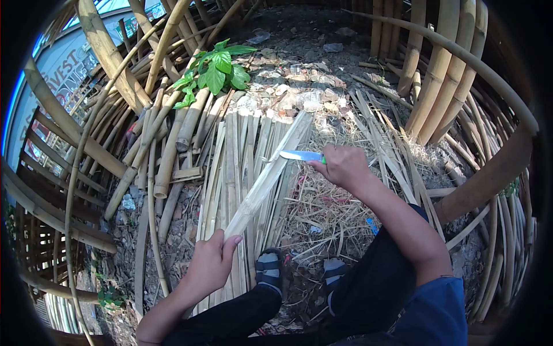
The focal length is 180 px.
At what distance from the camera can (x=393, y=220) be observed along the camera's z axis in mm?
271

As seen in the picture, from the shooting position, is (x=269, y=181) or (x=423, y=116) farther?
(x=423, y=116)

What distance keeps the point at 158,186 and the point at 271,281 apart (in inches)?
23.81

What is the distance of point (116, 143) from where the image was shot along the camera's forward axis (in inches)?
40.31

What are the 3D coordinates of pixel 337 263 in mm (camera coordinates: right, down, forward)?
(231, 313, 560)

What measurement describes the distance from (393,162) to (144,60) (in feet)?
6.567

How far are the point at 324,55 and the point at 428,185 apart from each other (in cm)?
125.8

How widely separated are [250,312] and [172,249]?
0.551m

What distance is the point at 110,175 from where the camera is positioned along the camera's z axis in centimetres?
96.3

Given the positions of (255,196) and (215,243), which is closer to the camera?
(215,243)

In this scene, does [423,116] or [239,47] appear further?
[239,47]

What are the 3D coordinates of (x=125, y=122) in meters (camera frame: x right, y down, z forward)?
(-1.245, -0.458, 1.049)

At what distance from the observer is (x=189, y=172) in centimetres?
76.8

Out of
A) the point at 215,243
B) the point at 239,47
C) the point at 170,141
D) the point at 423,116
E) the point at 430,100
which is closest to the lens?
the point at 215,243

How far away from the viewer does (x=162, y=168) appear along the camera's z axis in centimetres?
70.5

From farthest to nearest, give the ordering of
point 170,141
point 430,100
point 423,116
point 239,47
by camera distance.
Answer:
point 239,47 > point 170,141 > point 423,116 > point 430,100

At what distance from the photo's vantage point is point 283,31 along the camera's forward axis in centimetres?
154.1

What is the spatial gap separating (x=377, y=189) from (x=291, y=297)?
531mm

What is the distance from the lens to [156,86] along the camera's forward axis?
124.4 cm

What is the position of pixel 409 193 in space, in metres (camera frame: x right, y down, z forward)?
(0.516, 0.061, 0.528)

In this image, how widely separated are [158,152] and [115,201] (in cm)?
49.2

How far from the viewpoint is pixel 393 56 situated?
39.74 inches

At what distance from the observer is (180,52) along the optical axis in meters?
1.362
